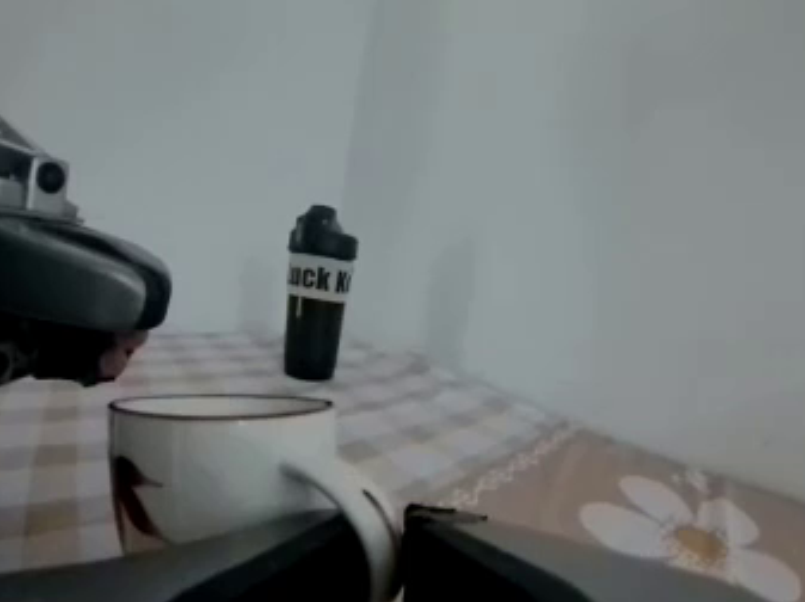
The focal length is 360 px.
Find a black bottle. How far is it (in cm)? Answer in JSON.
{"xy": [314, 295], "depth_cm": 42.4}
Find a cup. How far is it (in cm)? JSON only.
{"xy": [216, 459], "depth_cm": 9.0}
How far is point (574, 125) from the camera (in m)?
0.41
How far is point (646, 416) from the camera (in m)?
0.36
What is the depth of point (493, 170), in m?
0.51
